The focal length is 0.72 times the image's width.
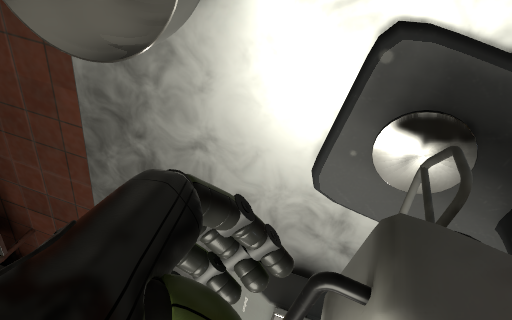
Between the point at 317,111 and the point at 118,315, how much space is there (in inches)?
16.57

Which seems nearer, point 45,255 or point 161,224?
point 45,255

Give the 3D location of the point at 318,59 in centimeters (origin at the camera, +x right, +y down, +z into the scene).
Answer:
(7.3, -11.8, 43.8)

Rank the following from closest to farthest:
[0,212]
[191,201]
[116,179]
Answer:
1. [191,201]
2. [116,179]
3. [0,212]

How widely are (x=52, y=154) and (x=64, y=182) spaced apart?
0.194 m

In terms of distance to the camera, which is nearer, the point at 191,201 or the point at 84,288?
the point at 84,288

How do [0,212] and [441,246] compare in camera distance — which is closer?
[441,246]

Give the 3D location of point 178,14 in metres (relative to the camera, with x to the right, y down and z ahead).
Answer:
(-0.065, -0.121, 0.311)

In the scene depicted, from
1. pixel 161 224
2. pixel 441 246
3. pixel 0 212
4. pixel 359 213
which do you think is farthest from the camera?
pixel 0 212

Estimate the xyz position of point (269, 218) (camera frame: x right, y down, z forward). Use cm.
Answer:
(2.2, 9.4, 60.1)

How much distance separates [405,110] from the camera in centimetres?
40.4

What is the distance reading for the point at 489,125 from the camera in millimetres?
387

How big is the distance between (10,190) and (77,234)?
275.8 cm

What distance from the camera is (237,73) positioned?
47.8 centimetres

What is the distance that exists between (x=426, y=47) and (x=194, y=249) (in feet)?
0.995

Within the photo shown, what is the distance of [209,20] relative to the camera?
17.75 inches

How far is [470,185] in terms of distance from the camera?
0.971ft

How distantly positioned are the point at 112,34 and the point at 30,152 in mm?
2062

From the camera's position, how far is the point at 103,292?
0.079 meters

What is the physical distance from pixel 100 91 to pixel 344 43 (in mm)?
362

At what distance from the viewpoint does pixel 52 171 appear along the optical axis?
215.7 centimetres

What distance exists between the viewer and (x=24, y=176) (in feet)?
7.425

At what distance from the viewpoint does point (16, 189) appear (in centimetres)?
236.3
